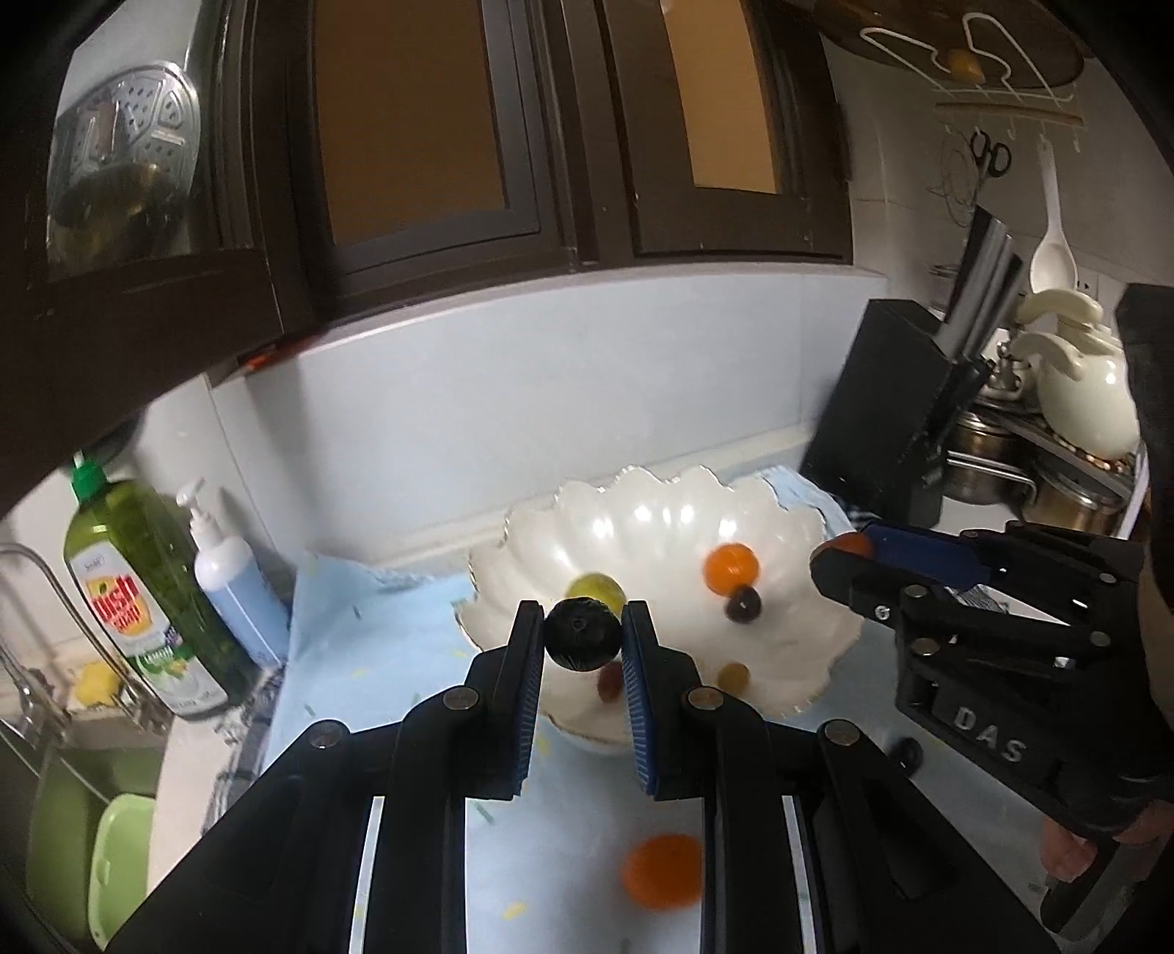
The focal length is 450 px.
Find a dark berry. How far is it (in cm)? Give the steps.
Location: (580, 630)
Opposite edges: (575, 598), (589, 670)
Size in the image = √((589 − 575)² + (670 − 598)²) = 73 px
Physical size ≈ 2.0 cm
Distance = focal length × physical size / size in the image = 450 × 2.0 / 73 = 12.3 cm
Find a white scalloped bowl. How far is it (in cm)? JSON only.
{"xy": [646, 531], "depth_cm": 41.2}
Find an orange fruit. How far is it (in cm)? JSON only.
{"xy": [731, 568], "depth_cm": 33.9}
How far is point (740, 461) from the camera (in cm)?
47.8
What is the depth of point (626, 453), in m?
0.440
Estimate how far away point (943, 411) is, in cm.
29.6
